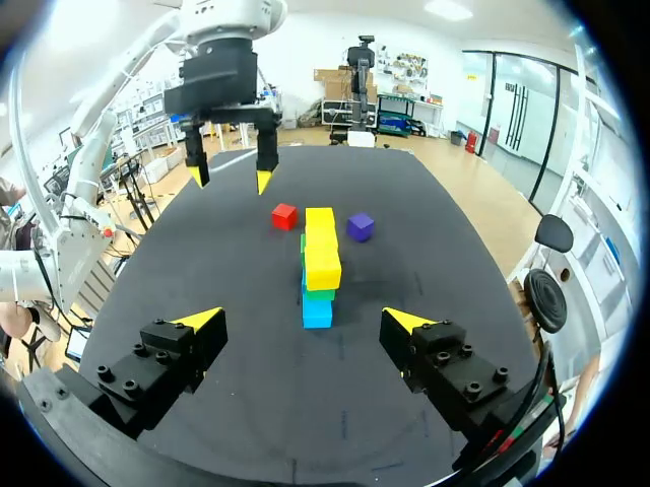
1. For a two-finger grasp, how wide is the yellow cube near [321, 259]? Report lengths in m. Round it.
0.03 m
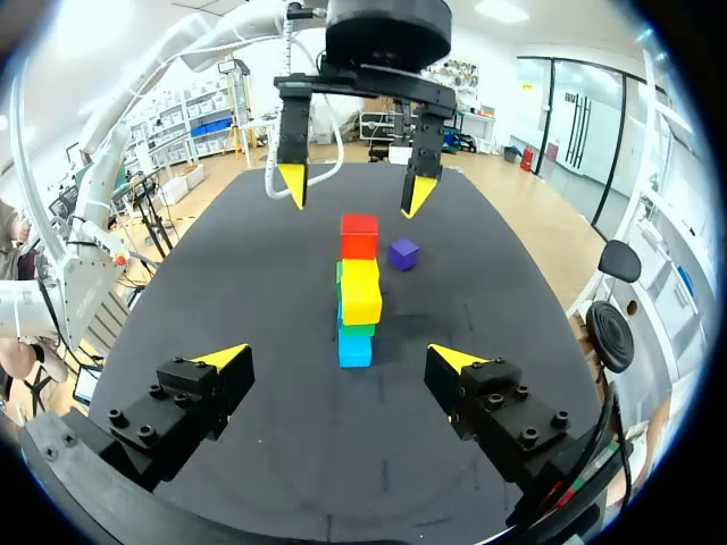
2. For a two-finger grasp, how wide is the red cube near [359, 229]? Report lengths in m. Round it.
0.03 m
